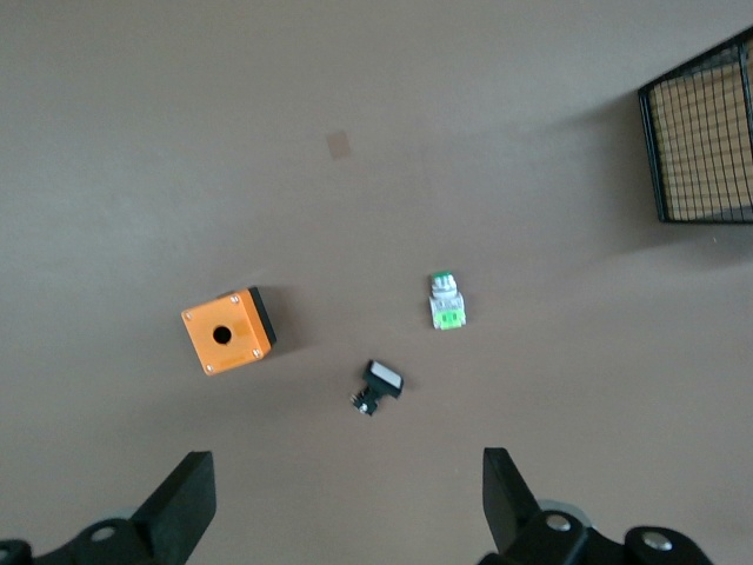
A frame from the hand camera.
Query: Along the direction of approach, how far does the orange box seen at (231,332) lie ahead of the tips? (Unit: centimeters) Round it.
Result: 35cm
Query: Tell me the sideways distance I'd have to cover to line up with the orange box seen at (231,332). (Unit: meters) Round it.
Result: left by 0.16m
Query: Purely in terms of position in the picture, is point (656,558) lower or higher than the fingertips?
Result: lower
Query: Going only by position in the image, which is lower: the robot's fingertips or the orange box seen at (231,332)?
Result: the robot's fingertips
